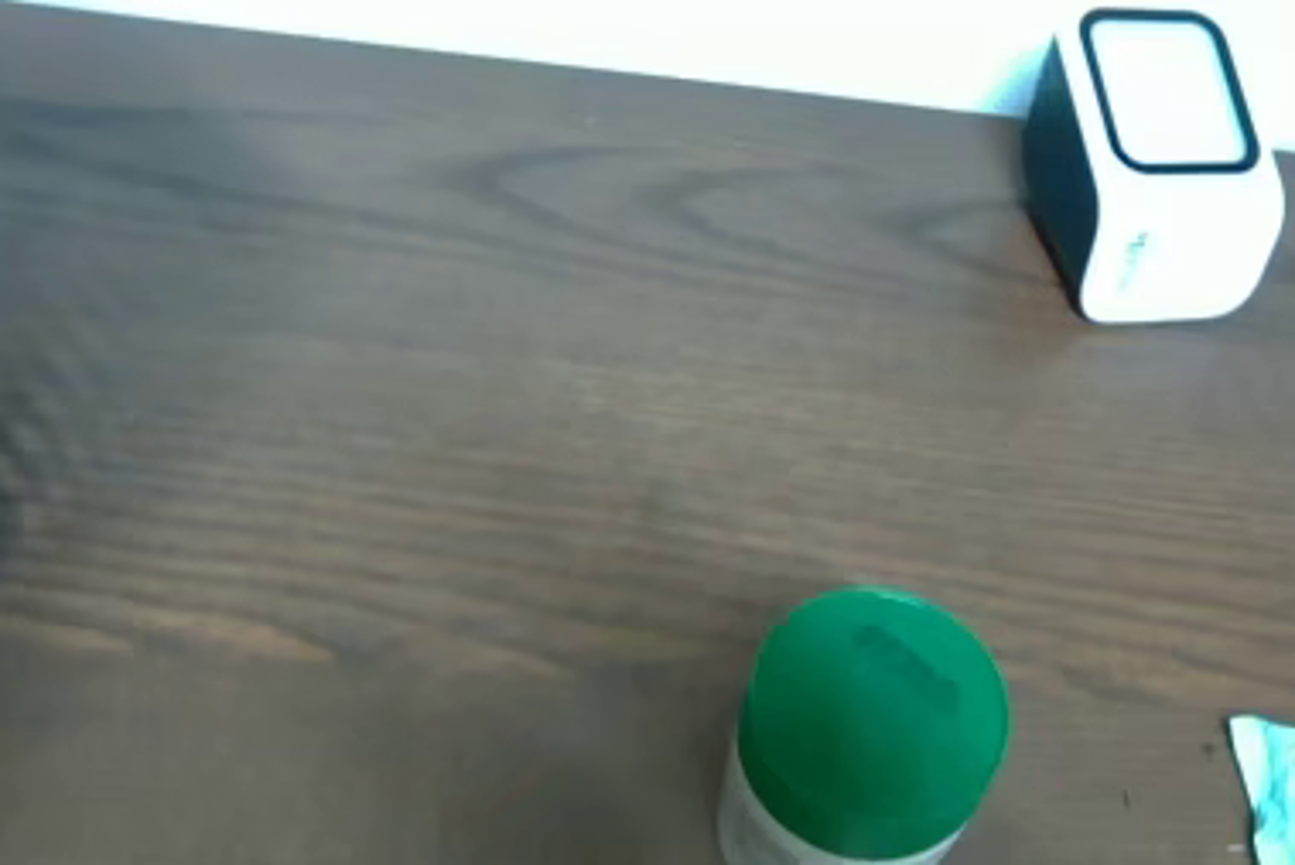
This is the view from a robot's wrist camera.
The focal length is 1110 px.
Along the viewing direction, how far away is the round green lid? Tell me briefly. Seen from the camera, the round green lid lies at a depth of 0.270 m.
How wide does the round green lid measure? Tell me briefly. To fit around the round green lid, the fingers should spread 0.062 m.
